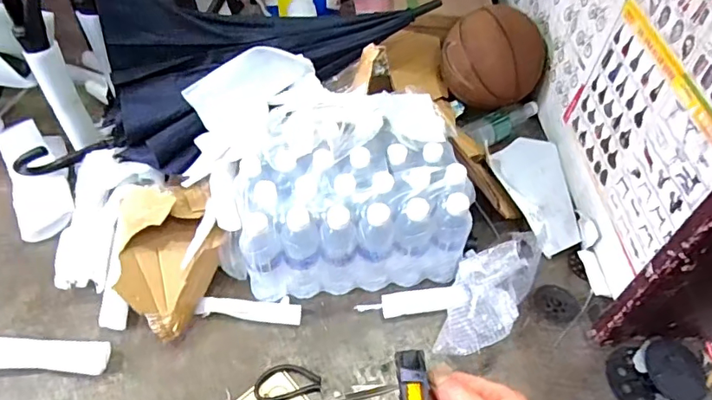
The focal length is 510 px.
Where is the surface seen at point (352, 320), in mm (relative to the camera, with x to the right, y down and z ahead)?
(-7, 214, 896)

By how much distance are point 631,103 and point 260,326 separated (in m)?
0.730

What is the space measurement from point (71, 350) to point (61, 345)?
0.021 metres

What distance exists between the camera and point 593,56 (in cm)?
96.0

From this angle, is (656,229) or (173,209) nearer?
(656,229)

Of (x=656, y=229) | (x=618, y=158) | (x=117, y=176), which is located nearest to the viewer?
(x=656, y=229)

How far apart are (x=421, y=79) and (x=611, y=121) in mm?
480

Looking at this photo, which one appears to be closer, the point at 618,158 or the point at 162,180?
the point at 618,158

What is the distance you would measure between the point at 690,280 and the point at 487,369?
0.327 metres

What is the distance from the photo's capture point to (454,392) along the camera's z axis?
0.367m

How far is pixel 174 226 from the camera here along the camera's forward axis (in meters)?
0.932

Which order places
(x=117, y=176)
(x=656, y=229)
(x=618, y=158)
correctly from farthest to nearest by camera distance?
(x=117, y=176), (x=618, y=158), (x=656, y=229)

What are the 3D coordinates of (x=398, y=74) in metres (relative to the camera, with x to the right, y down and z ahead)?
(0.105, -0.316, 1.272)

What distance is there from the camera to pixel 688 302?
79.7 cm

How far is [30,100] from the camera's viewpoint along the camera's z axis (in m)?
1.214

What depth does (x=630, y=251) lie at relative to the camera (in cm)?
85.8

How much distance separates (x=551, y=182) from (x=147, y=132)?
2.665 feet

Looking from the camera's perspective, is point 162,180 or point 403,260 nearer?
point 403,260

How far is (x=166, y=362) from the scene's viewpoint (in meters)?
0.831

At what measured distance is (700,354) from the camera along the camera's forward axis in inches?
34.22

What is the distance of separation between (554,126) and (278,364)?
783mm

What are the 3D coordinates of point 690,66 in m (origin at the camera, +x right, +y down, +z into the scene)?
(0.466, -0.186, 0.706)

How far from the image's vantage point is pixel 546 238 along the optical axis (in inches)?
36.80
